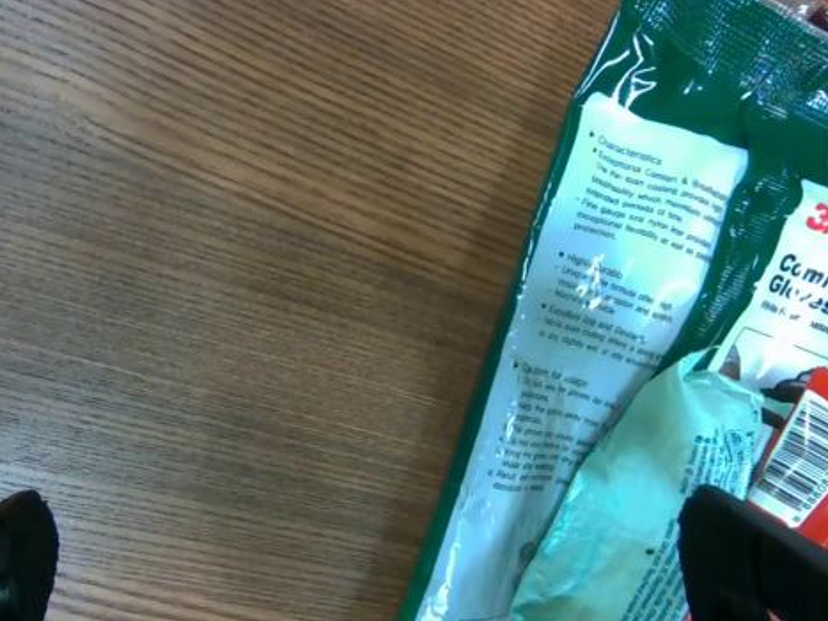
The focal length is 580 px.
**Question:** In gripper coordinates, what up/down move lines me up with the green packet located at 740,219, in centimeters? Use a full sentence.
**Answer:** For the arm to point straight at the green packet located at 740,219, its up/down shift in the end effector's frame is 2.5cm up.

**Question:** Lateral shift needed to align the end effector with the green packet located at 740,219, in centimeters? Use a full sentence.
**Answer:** Relative to the jaws, the side-to-side position of the green packet located at 740,219 is 10.6cm right.

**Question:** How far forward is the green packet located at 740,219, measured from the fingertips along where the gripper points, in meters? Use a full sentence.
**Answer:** The fingertips would draw even with the green packet located at 740,219 after a forward move of 0.092m.

